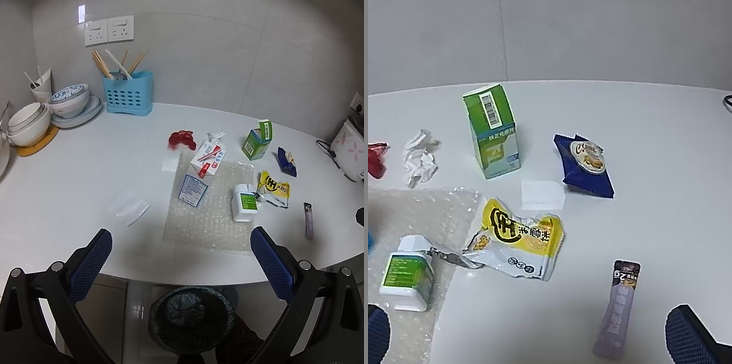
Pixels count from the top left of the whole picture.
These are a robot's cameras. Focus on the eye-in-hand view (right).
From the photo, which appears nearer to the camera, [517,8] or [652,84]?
[517,8]

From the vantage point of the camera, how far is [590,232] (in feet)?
1.236

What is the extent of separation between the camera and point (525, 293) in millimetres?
325

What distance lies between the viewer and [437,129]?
1.672 feet

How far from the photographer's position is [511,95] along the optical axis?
56.9 centimetres

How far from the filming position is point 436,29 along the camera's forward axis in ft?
1.689

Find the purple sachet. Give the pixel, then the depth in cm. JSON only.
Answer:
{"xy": [619, 310], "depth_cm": 30.7}

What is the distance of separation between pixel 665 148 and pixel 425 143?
33.8cm

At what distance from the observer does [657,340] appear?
0.951 ft

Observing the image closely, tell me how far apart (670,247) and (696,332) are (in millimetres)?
291

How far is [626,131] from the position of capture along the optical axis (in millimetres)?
502

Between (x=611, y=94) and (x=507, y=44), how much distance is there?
194 millimetres

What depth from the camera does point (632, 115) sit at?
0.529 meters

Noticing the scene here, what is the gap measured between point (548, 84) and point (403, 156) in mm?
287

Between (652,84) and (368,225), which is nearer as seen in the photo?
(368,225)

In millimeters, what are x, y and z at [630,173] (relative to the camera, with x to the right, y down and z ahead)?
(104, -13, 440)

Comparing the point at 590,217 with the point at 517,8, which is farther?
the point at 517,8

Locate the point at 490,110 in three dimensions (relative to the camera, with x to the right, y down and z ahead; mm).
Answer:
(-66, -82, 378)
